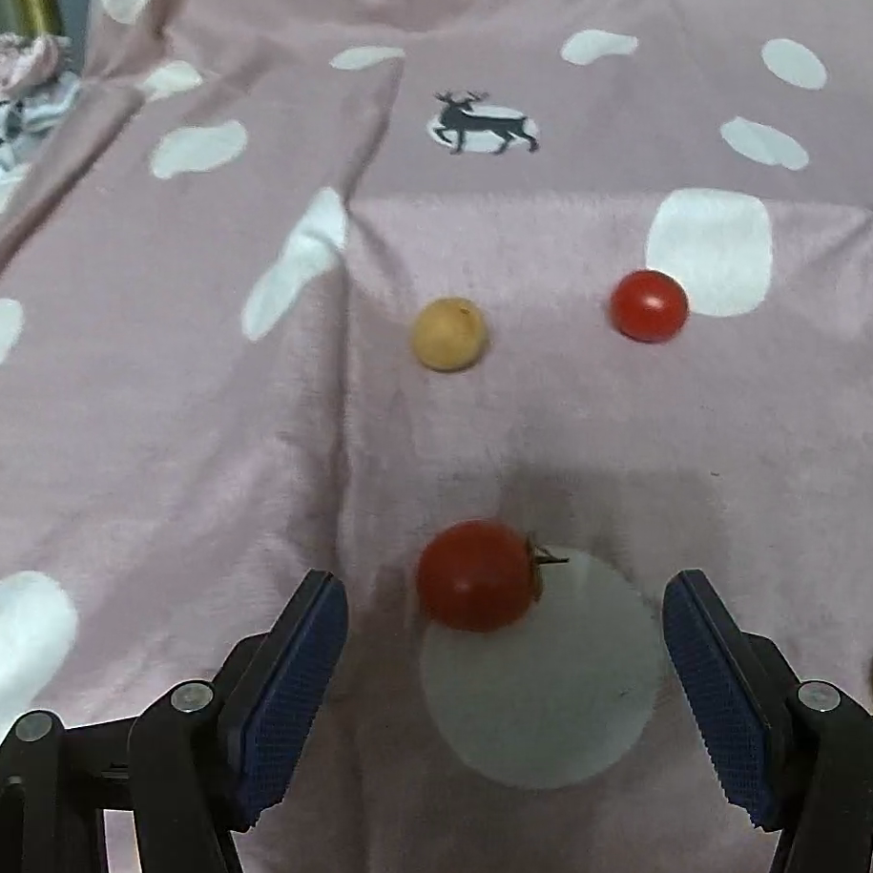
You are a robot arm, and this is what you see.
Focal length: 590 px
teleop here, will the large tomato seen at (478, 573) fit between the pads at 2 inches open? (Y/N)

Y

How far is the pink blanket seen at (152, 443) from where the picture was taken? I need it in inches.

7.4

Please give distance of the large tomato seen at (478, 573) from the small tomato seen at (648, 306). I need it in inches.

5.0

